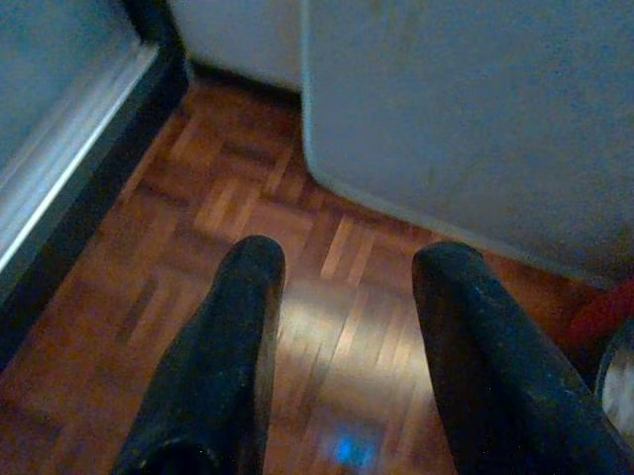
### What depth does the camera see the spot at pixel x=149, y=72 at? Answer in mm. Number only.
792

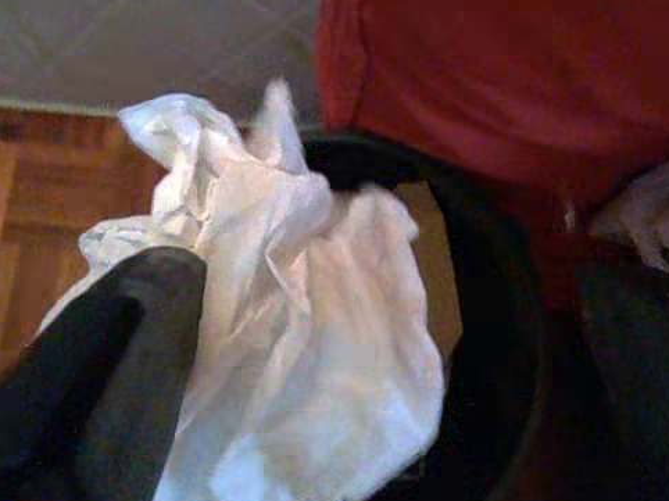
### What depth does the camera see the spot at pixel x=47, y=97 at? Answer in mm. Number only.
661

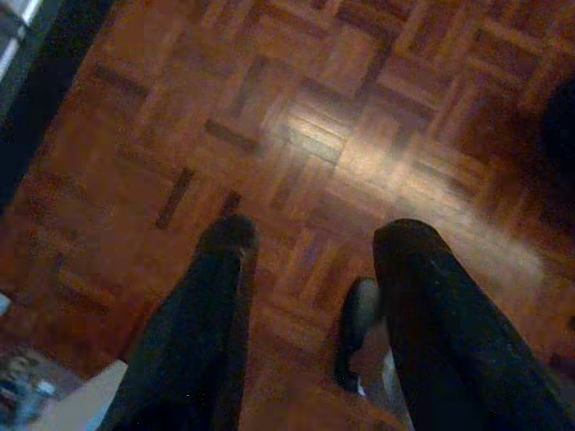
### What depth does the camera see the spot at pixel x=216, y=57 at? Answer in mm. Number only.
666

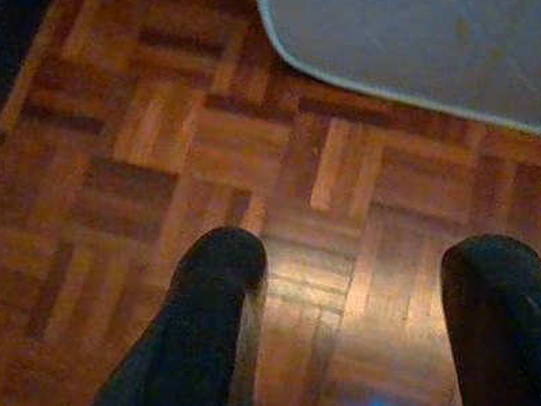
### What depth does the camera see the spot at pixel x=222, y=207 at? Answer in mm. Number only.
696

